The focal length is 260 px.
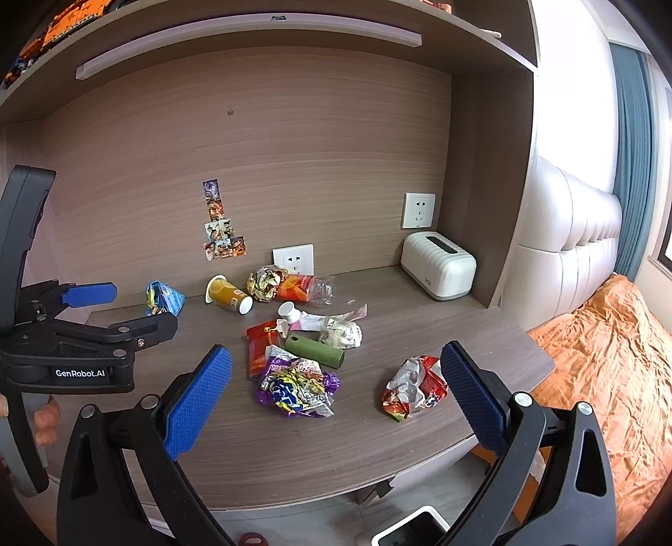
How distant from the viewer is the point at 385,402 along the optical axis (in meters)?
0.30

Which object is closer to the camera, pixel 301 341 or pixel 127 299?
pixel 301 341

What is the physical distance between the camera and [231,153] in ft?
1.29

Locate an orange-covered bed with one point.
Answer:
(599, 356)

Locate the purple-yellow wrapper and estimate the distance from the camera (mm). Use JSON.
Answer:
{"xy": [296, 388], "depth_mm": 266}

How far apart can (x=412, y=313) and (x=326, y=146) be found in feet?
1.17

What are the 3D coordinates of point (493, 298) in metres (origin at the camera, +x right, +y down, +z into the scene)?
(0.338, 0.048, 0.473)

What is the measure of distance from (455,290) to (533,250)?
1.050 ft

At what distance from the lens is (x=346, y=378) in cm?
35.3

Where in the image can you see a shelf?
[252,38]

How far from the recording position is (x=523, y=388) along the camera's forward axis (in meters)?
0.31

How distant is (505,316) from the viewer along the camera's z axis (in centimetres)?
46.4

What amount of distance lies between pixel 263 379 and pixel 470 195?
1.722 feet

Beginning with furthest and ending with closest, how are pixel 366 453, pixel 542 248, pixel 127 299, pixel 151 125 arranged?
1. pixel 542 248
2. pixel 127 299
3. pixel 151 125
4. pixel 366 453

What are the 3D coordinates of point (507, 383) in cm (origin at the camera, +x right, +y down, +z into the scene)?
(27.9, 17.2, 32.1)

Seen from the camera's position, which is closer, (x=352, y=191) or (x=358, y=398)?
(x=358, y=398)

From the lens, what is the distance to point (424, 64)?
0.38m

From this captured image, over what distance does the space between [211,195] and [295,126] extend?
19.9 centimetres

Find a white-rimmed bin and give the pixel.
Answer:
[411,529]

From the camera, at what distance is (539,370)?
0.33 metres

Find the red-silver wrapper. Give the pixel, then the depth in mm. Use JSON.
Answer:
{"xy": [413, 388], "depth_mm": 294}

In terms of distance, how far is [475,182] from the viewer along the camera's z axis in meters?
0.46
